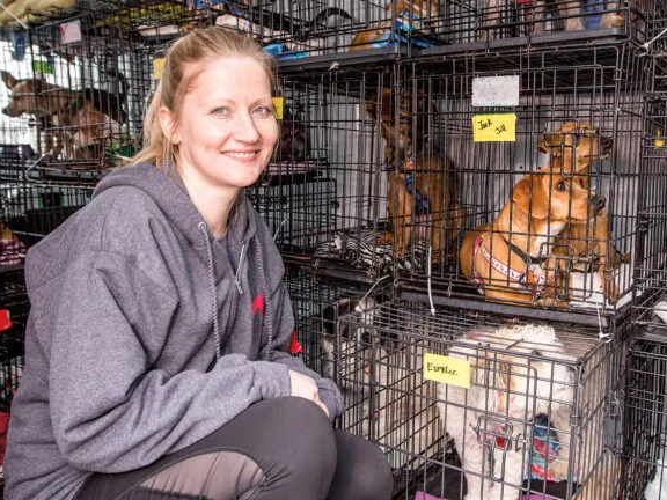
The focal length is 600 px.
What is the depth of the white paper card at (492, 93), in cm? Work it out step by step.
Endpoints: (471, 90), (519, 90)
Physical size ≈ 15.9 cm
Apparent size = 519 - 471 = 48 px
Distance = focal length × physical size / apparent size = 600 × 15.9 / 48 = 198.8 cm
